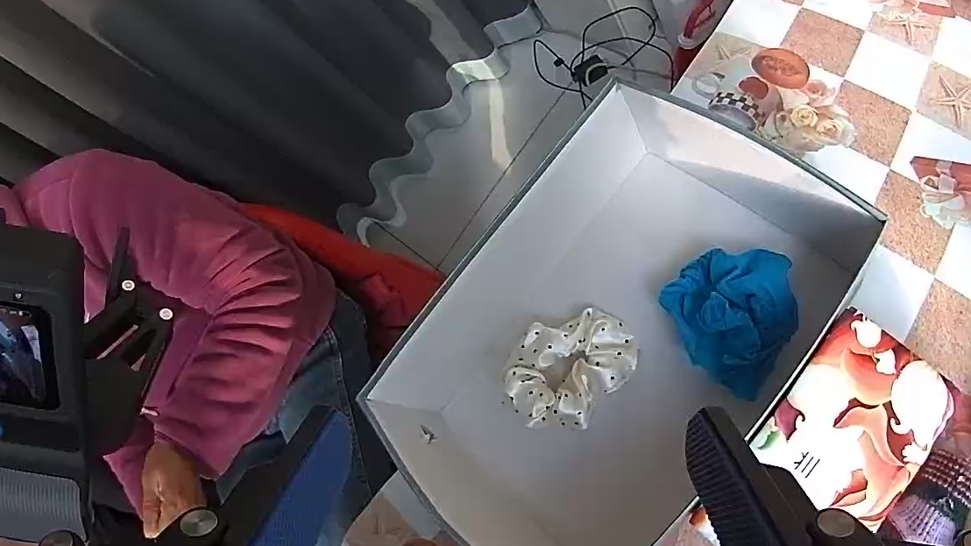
toward the tissue pack, the camera-relative depth direction for the white dotted scrunchie: closer
compared to the white dotted scrunchie, the open white box at (776, 188) is more to the right in this shot.
Which way the tissue pack moves to reach the white dotted scrunchie, left or right in the image: left.
The vertical direction in the picture that takes the open white box at (776, 188) to the tissue pack is down.
Toward the white dotted scrunchie, the open white box at (776, 188) must move in the image in this vertical direction: down.
